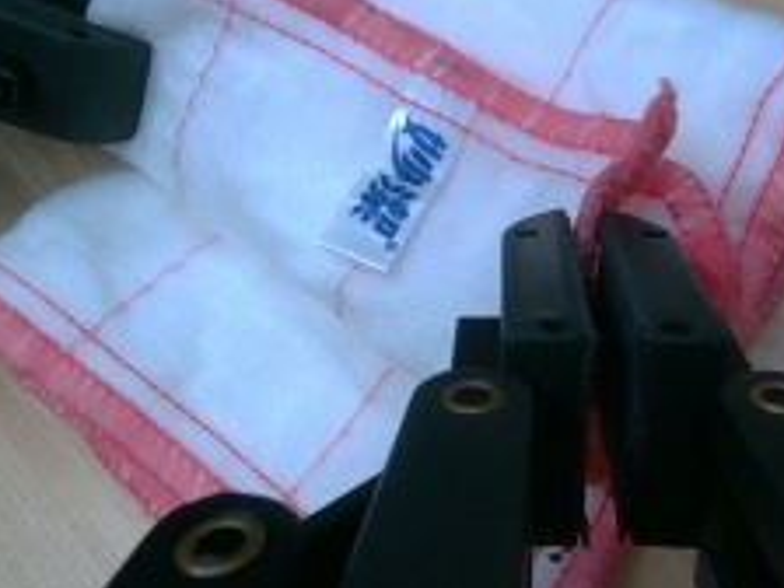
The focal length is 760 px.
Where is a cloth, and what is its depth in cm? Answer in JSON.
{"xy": [411, 71], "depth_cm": 12.0}
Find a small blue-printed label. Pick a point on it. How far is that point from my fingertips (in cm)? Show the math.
Where the fingertips would meet: at (566, 288), depth: about 11.2 cm
Small blue-printed label: at (369, 225), depth: about 11.1 cm
Ahead = object depth - fingertip depth = 11.1 - 11.2 = -0.1 cm
Right of the fingertips: about -2.9 cm
Down from the fingertips: about -0.9 cm
Straight-line distance = sqrt(ahead^2 + right^2 + down^2) = sqrt((-0.1)^2 + (-2.9)^2 + (-0.9)^2) = 3.0 cm
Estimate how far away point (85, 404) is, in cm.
12.1
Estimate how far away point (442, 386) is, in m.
0.07
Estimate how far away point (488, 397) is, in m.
0.07
